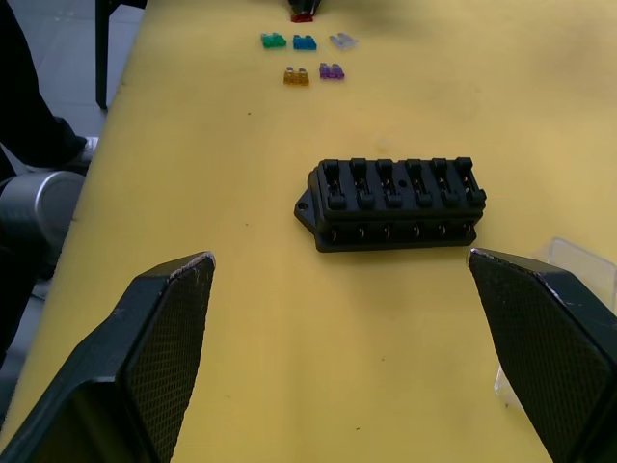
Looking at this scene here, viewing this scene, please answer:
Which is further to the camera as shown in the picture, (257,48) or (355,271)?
(257,48)

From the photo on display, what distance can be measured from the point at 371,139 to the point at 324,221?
97 millimetres

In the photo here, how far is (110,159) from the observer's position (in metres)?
0.229

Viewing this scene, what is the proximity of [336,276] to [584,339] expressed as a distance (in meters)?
0.146

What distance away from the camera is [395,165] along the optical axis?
0.670ft

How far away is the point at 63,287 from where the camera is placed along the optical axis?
0.184 m

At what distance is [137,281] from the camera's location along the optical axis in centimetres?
7.3

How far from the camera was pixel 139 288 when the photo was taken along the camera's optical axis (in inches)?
2.78

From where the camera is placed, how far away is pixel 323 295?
0.649 ft

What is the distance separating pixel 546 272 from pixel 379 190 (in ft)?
0.403

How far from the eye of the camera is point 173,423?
7.1cm

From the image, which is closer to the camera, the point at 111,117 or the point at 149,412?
the point at 149,412

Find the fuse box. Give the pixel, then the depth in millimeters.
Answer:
(395,203), 187 millimeters

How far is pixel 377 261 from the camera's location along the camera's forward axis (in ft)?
0.688

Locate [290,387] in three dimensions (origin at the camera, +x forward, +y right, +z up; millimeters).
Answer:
(168, -9, -72)

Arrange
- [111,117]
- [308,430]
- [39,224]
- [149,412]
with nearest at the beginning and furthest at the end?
[149,412], [308,430], [111,117], [39,224]

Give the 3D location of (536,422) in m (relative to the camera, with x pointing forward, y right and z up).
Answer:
(0.074, 0.046, -0.039)

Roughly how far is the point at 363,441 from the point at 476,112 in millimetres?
243
